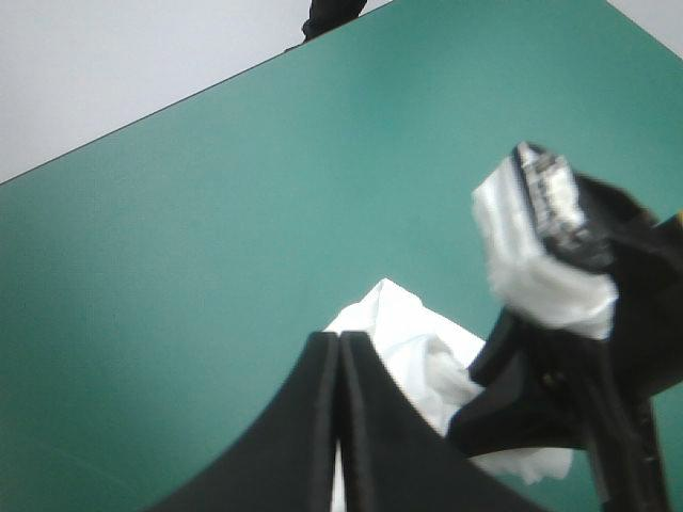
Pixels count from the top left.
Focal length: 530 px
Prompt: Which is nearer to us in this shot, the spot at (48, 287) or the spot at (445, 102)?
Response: Should be the spot at (48, 287).

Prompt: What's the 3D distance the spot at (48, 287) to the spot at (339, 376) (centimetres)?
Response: That's roughly 45.1 cm.

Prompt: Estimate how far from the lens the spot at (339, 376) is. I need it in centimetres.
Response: Somewhere near 9.6 cm.

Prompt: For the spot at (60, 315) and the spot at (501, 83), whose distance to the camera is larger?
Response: I think the spot at (501, 83).

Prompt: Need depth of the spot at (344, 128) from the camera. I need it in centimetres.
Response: Somewhere near 57.3 cm.

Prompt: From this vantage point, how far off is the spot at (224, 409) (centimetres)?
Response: Maybe 42.8 cm.

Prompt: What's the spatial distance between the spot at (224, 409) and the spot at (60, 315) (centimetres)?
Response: 16.6 cm

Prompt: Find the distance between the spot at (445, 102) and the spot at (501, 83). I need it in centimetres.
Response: It comes to 7.5 cm.

